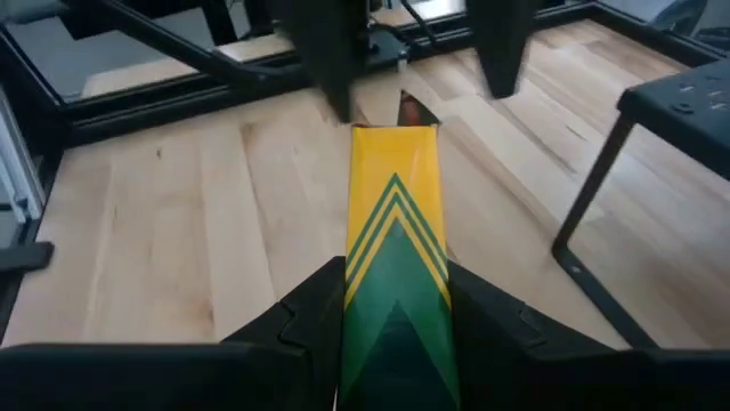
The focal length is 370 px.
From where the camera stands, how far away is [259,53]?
53.0cm

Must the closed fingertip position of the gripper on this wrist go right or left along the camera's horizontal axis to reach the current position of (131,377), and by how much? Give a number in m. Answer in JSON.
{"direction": "left", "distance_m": 0.032}

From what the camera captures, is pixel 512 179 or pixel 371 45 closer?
pixel 512 179

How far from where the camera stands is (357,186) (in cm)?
10.1

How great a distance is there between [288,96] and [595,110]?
351 mm

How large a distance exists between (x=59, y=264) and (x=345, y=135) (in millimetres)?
281

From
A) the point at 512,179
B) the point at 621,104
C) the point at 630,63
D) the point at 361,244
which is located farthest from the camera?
the point at 630,63

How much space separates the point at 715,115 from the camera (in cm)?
16.4

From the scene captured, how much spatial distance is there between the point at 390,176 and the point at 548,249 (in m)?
0.230

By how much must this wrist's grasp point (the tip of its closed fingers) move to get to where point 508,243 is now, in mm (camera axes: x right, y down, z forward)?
(104, 10, 180)

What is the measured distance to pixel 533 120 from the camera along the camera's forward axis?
15.38 inches

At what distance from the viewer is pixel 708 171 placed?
1.063 ft

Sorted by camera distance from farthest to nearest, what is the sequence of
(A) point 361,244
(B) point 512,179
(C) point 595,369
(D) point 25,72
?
(D) point 25,72
(B) point 512,179
(A) point 361,244
(C) point 595,369

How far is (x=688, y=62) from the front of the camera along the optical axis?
439 millimetres

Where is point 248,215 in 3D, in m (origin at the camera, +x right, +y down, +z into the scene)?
(-0.101, 0.007, 0.330)

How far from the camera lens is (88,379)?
3.4cm

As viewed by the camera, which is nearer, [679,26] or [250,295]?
[250,295]

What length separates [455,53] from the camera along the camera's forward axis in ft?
1.644

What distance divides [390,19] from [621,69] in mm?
329

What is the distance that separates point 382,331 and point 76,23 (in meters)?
0.751

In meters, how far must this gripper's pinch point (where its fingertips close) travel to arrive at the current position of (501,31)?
0.085

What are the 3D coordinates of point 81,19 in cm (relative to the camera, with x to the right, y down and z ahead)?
(-44.3, -29.7, 57.9)

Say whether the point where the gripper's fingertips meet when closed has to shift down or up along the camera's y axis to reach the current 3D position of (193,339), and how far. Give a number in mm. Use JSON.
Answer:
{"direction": "down", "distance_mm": 73}

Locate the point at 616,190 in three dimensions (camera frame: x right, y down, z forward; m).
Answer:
(0.221, -0.015, 0.318)

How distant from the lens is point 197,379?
34mm

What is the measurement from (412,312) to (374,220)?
0.081 ft

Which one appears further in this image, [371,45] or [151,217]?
[371,45]
